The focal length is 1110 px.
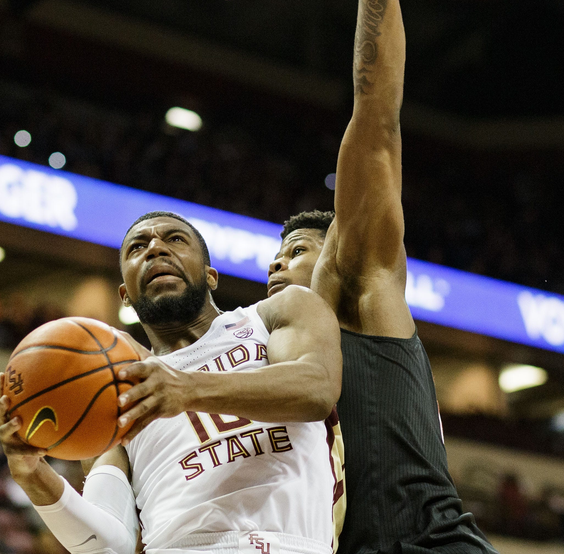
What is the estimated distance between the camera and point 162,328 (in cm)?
297

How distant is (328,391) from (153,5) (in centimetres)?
1856

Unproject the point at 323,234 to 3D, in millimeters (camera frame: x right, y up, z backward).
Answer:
(130, 135, -3495)

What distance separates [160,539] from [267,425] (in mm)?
370

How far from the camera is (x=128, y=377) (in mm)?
2221

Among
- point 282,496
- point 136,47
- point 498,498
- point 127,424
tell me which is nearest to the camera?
point 127,424

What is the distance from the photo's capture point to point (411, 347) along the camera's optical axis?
2992 millimetres

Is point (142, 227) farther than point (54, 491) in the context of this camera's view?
Yes

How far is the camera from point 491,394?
67.5 ft

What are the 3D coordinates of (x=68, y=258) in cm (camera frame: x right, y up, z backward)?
(-284, 24, -1464)

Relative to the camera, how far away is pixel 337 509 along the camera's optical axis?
9.41 ft

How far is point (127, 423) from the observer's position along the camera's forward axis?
2183mm

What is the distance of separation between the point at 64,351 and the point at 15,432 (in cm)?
20

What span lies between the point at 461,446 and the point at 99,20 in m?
9.58

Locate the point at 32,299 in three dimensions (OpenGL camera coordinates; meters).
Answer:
(-4.09, -0.37, -18.04)

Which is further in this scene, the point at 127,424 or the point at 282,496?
the point at 282,496

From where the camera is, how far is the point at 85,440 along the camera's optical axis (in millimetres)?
2236

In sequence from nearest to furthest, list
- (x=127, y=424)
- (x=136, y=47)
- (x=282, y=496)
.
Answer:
(x=127, y=424)
(x=282, y=496)
(x=136, y=47)

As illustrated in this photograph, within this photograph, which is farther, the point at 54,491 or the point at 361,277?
the point at 361,277

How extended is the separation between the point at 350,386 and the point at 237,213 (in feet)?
40.2

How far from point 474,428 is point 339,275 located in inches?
561

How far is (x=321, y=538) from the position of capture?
2.62m

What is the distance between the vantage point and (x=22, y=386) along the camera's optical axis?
2269mm
